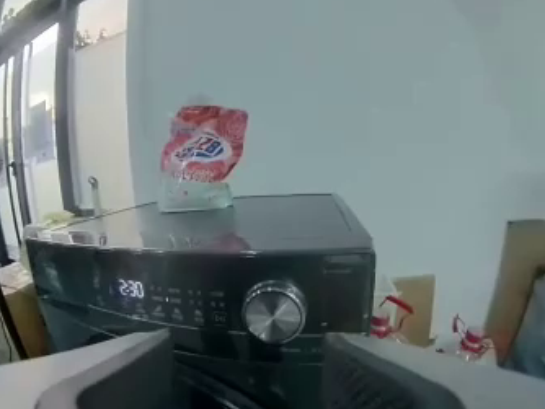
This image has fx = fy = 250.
Compared to 3 centimeters, is the dial wider?
A) Yes
B) No
Answer: A
How far is the dial from me, looking through this camera?
A) 50.5 centimeters
B) 23.7 centimeters
Answer: B
